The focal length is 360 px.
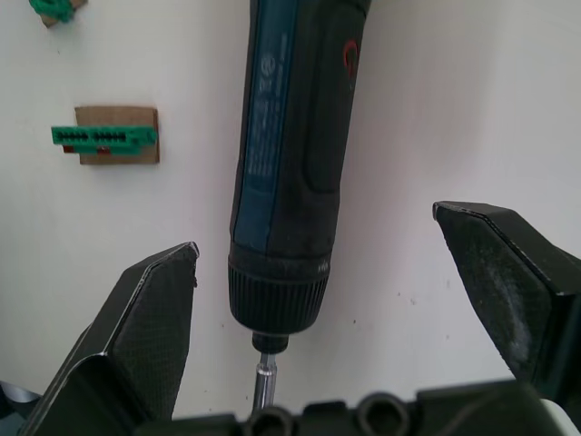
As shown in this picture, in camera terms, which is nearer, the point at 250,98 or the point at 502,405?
the point at 502,405

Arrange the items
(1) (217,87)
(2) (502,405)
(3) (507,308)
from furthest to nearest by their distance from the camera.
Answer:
(1) (217,87) > (3) (507,308) > (2) (502,405)

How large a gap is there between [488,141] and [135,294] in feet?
0.391

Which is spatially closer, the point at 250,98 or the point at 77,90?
the point at 250,98

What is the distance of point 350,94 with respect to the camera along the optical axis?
110 mm

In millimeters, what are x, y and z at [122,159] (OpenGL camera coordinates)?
(-77, 26, -159)

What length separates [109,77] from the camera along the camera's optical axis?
6.08 inches

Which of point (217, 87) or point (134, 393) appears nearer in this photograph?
point (134, 393)

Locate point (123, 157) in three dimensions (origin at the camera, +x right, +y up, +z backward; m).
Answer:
(-0.076, 0.027, -0.158)

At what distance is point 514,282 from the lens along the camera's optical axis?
69 mm

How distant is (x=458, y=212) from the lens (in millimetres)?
89

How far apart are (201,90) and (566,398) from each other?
0.145m

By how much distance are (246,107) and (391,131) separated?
5.4cm

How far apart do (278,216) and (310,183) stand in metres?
0.014

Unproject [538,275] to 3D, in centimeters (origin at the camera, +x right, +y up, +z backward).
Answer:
(4.5, -1.1, -6.3)

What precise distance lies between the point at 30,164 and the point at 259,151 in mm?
143

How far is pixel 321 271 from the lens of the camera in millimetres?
116

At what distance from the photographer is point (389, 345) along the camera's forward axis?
0.145 metres

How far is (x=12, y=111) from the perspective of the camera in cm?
17.2

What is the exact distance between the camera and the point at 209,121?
145mm

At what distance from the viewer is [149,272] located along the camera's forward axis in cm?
7.9

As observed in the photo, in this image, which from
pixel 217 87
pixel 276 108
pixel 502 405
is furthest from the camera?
pixel 217 87
